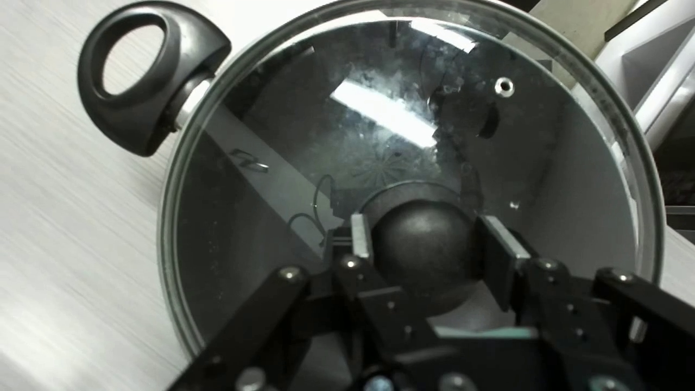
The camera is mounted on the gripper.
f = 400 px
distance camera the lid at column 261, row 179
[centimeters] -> 20.9 cm.
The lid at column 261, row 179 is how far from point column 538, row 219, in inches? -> 5.8 in.
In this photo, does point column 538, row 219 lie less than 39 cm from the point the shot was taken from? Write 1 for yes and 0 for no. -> 1
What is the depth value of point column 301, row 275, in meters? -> 0.117 m.
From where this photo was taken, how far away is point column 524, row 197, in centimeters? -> 20.7 cm.
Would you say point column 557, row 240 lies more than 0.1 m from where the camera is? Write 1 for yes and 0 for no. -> 1
